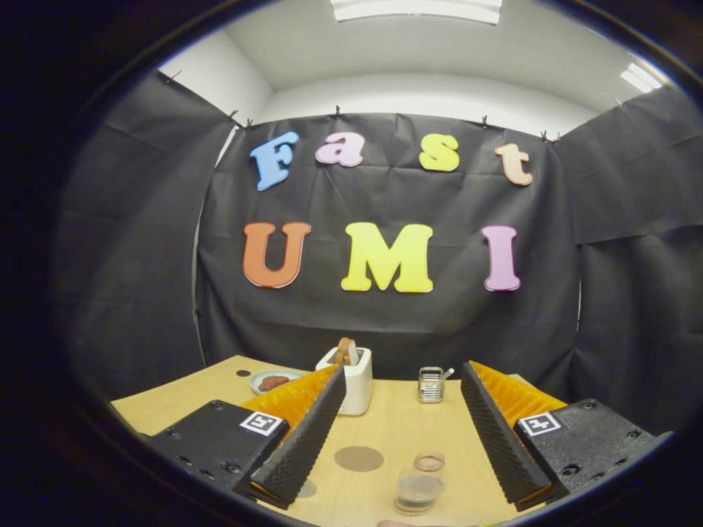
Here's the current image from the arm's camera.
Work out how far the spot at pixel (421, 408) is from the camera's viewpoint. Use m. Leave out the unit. 0.52
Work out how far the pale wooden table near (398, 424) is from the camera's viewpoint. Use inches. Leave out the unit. 18
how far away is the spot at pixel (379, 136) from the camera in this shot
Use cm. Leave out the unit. 100
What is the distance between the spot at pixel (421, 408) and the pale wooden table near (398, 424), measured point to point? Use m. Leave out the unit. 0.10
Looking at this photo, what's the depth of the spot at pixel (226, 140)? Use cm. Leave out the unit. 110
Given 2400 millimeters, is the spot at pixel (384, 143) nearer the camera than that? Yes.
